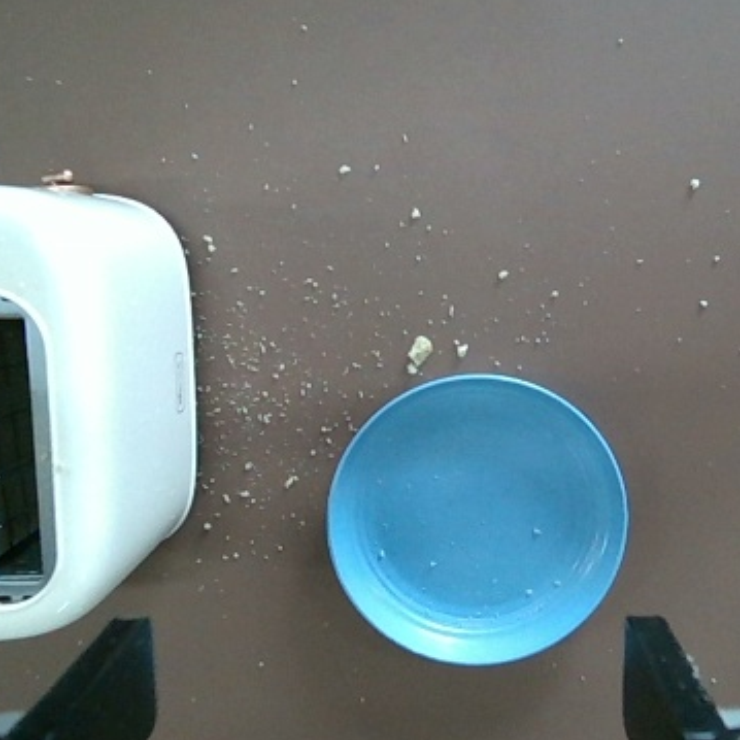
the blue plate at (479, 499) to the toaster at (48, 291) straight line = 30 centimeters.
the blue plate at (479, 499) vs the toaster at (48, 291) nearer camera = The toaster.
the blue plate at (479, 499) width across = 20 centimeters.
